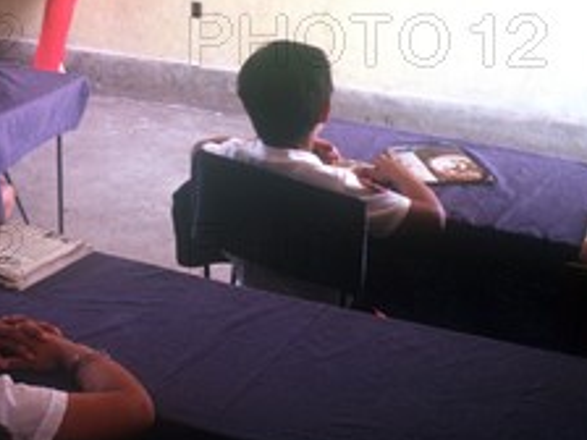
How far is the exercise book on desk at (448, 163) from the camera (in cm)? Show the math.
Endpoints: (389, 152), (494, 181)
Physical size ≈ 25.0 cm
Size in the image = sqrt((494 - 389)^2 + (181 - 152)^2) = 109 px
Focal length ≈ 1350 px
Distance = focal length * physical size / size in the image = 1350 * 25.0 / 109 = 309.6 cm
